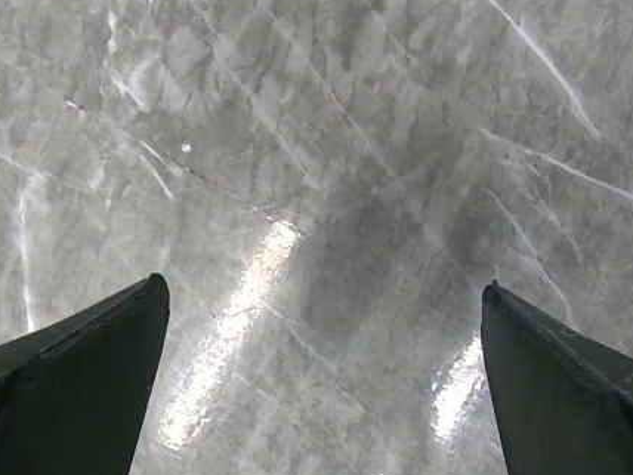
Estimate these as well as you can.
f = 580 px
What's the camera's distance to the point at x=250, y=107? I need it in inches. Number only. 9.9
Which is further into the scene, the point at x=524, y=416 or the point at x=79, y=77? point at x=79, y=77
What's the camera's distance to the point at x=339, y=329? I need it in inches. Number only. 9.8
